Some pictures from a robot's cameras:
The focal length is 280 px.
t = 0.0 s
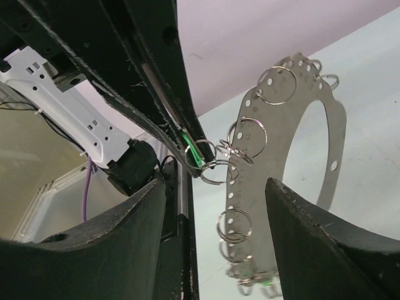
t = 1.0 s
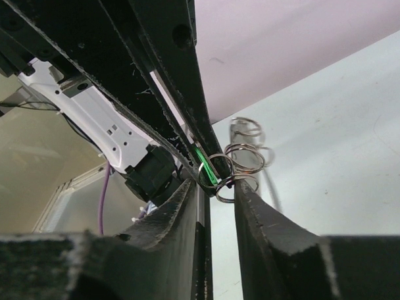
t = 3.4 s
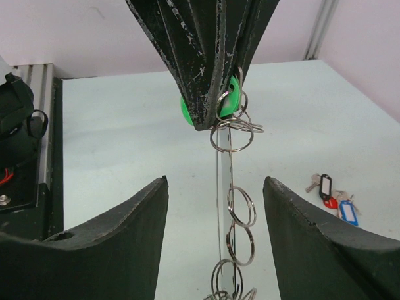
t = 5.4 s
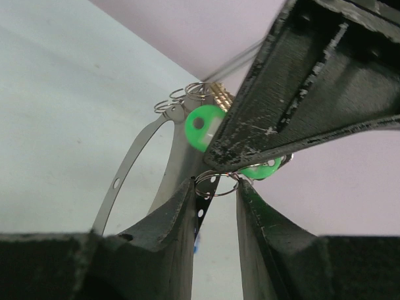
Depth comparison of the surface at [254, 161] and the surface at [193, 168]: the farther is the surface at [193, 168].
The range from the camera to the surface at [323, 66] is 11.2 cm.
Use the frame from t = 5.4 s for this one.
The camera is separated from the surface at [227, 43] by 85.1 cm.
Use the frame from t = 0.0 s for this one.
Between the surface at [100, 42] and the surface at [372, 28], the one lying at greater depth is the surface at [372, 28].
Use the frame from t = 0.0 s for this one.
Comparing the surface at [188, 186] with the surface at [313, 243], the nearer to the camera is the surface at [313, 243].
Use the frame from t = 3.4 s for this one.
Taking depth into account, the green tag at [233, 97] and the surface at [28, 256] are 10.8 cm apart.
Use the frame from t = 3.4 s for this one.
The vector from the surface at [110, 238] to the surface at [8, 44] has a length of 72.3 cm.
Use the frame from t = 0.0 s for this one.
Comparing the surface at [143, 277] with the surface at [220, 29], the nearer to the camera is the surface at [143, 277].
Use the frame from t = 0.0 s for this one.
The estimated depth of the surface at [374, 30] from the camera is 58.6 cm.
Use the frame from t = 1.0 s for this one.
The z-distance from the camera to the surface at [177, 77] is 10.9 cm.
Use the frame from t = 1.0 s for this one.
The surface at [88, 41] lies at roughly 9.0 cm from the camera.
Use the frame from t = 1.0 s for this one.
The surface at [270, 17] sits 63.8 cm from the camera.
